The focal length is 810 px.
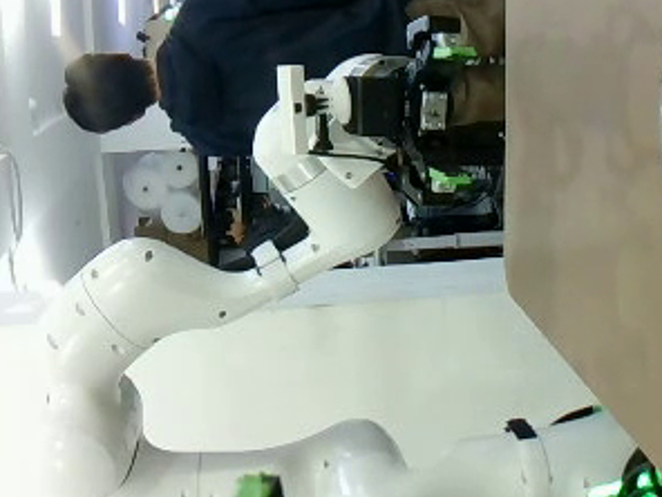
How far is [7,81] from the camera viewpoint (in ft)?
13.424

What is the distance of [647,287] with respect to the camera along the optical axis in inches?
25.04

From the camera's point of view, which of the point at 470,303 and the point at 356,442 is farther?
the point at 470,303

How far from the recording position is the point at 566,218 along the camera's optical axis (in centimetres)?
79.8

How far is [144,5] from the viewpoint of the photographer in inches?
234.98

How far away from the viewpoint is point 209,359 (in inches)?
75.59

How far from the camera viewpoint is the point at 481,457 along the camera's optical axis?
0.877 metres

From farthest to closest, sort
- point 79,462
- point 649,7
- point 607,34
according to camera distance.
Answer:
point 79,462 > point 607,34 > point 649,7

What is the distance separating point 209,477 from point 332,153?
0.381 m

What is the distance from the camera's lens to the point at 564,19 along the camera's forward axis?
0.761 metres

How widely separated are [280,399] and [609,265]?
1368 millimetres

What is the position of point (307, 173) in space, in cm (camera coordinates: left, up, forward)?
(2.2, 6.9, 74.3)

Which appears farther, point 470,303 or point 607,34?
point 470,303

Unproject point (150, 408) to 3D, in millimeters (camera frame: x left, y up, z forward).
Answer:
(451, -393, 1940)

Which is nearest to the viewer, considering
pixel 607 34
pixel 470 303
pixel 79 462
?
pixel 607 34

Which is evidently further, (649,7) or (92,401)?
(92,401)

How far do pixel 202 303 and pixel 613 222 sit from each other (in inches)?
15.98

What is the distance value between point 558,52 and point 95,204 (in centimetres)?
520.5

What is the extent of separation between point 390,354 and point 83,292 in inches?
50.01

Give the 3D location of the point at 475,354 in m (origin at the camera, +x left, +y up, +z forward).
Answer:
(-0.362, -0.271, 2.004)

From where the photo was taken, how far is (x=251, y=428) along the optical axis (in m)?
1.981

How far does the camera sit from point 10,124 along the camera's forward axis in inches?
161.20

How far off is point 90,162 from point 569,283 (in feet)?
16.942
